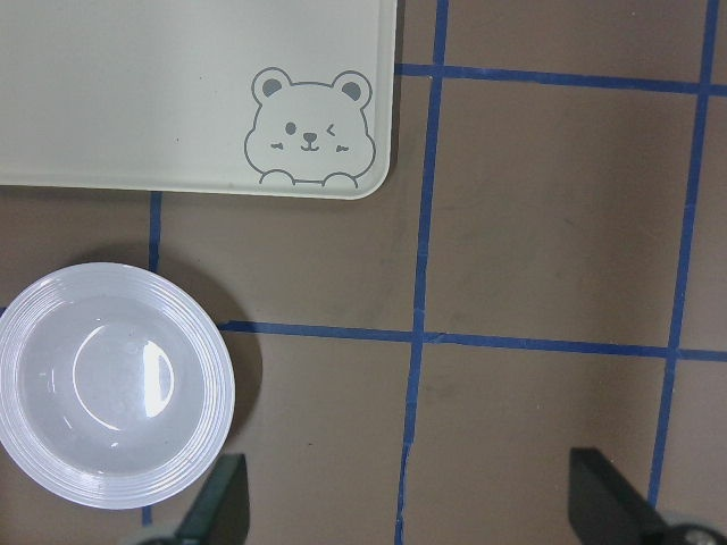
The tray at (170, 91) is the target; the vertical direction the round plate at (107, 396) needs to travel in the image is up.
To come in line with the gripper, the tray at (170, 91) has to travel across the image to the right.
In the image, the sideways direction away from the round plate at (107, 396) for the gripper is right.
